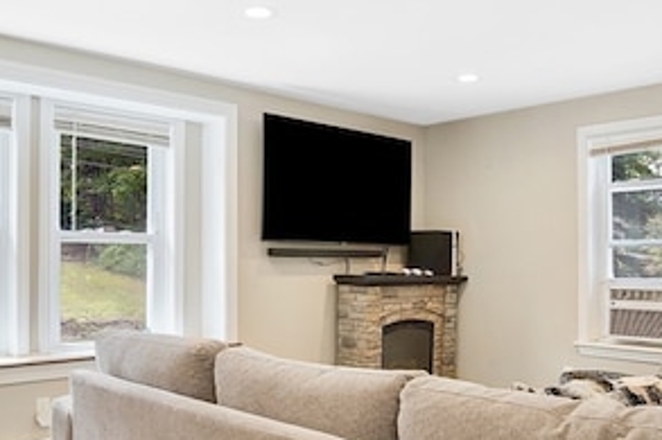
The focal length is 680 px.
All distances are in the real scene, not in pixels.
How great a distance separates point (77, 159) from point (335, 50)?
170 cm

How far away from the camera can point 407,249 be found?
572 cm

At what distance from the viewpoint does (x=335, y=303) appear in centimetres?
517

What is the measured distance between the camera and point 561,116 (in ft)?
16.5

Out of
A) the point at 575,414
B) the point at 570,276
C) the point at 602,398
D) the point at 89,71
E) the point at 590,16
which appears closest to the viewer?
the point at 575,414

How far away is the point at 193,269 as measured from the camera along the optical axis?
4.65 metres

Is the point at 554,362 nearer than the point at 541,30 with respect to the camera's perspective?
No

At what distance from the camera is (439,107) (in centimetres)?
522

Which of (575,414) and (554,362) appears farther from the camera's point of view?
(554,362)

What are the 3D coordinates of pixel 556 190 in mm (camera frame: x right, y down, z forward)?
(1635, -204, 4988)

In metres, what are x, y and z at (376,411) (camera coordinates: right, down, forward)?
(0.11, 0.45, 1.58)

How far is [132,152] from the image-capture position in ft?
14.6

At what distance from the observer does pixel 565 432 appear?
125cm

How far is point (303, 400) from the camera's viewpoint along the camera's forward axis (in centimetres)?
172

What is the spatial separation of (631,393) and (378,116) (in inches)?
161

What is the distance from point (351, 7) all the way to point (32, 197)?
2098mm

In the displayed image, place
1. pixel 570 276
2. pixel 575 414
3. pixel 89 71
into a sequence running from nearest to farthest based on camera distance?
pixel 575 414 < pixel 89 71 < pixel 570 276

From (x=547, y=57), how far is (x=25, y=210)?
3.09 meters

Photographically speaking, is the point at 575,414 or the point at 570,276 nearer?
the point at 575,414

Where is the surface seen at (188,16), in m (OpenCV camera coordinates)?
(-0.69, -0.97, 3.33)

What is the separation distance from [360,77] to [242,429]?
10.2ft

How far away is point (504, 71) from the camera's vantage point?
4.27 m

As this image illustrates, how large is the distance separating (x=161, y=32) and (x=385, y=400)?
8.59 ft
